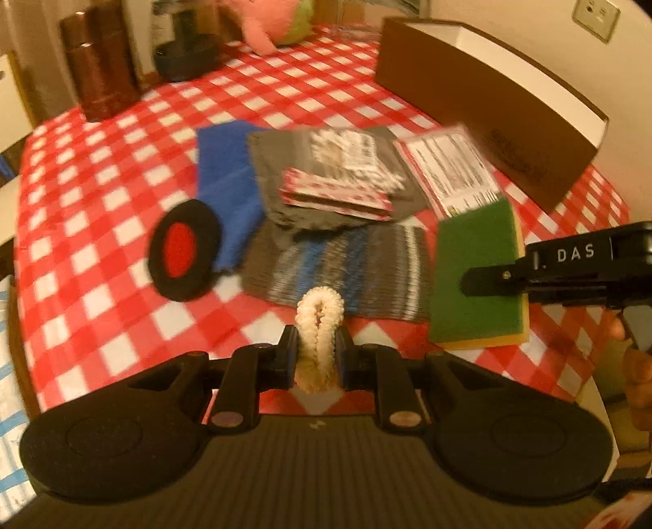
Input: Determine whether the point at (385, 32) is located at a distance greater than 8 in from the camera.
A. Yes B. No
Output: A
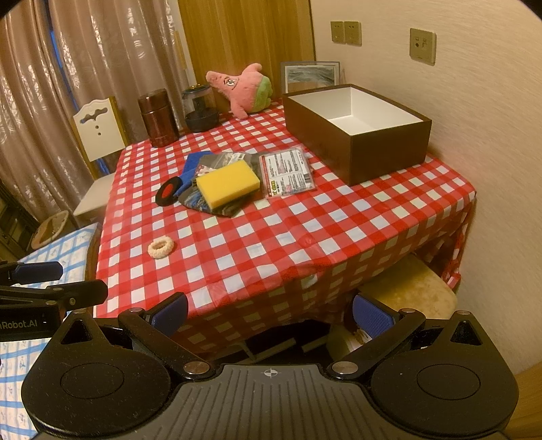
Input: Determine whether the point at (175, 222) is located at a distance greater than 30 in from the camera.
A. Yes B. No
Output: B
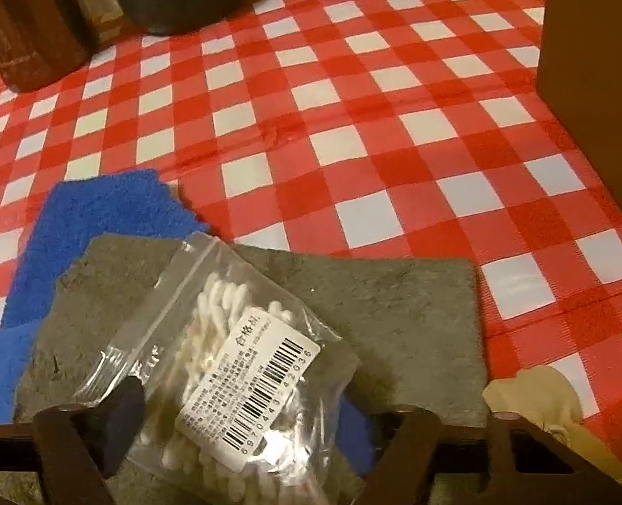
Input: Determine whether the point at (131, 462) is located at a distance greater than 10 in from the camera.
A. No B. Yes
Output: A
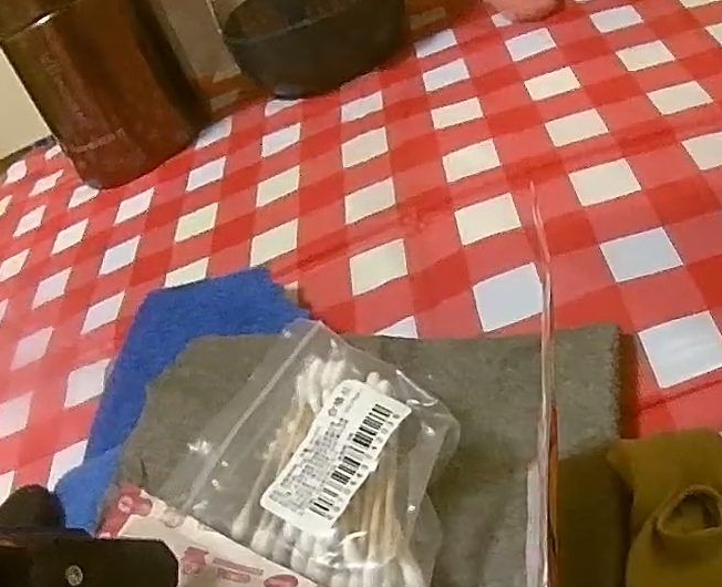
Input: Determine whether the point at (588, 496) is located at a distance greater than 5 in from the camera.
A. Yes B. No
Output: A
